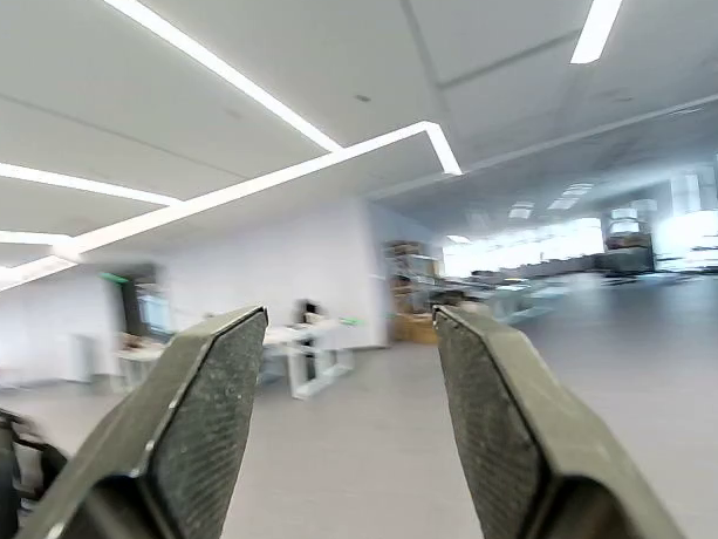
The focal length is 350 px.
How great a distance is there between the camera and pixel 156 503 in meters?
0.051

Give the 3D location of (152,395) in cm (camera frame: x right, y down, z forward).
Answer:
(-3.5, 2.1, 5.8)

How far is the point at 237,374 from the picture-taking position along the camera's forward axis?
7.6 cm

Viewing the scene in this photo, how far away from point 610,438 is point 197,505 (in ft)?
0.222

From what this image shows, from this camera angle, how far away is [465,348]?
75 millimetres

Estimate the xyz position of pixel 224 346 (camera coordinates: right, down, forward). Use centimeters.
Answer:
(-2.7, 1.6, 7.1)

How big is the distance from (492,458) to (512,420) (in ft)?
0.036

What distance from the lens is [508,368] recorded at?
62 millimetres

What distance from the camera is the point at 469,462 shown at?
0.235ft

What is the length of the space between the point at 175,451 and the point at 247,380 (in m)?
0.028

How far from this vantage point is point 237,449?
0.243 feet

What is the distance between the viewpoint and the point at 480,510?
6.7 centimetres

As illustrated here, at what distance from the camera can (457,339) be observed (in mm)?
80

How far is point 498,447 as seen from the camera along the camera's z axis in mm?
60

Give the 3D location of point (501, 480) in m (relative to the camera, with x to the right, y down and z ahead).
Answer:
(0.024, 0.036, 0.059)

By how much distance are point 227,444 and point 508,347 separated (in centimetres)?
5.9
